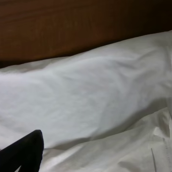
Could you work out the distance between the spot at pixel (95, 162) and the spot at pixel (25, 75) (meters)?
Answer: 0.19
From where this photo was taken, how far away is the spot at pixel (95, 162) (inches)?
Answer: 10
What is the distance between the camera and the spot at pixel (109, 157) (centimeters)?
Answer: 24
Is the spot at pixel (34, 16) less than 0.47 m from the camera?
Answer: yes
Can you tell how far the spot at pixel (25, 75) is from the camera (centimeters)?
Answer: 29
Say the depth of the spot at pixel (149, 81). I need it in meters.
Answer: 0.22
